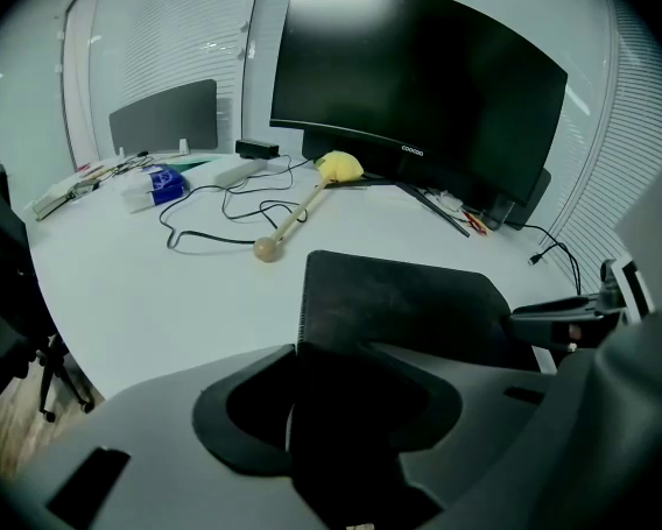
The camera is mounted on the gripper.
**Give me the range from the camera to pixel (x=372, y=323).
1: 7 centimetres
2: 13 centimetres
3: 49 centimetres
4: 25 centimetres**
2: 13 centimetres

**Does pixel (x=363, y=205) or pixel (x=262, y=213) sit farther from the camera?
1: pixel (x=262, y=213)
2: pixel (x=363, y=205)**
2: pixel (x=363, y=205)

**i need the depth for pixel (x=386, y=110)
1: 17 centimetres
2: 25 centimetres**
2: 25 centimetres

